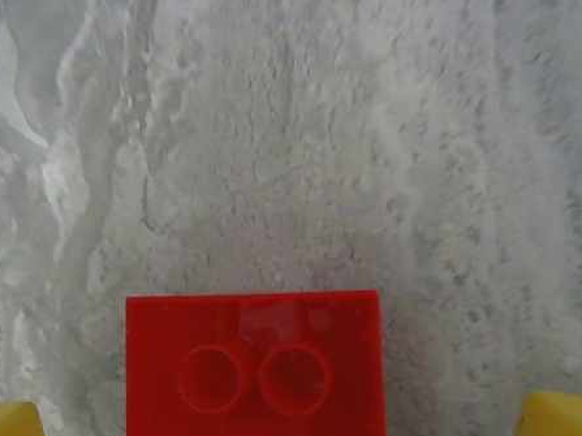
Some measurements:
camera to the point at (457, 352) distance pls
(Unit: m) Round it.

0.11

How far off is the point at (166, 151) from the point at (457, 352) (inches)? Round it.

3

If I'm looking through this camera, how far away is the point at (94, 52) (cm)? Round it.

13

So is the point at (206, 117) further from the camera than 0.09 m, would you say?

yes

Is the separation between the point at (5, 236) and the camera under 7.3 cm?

no

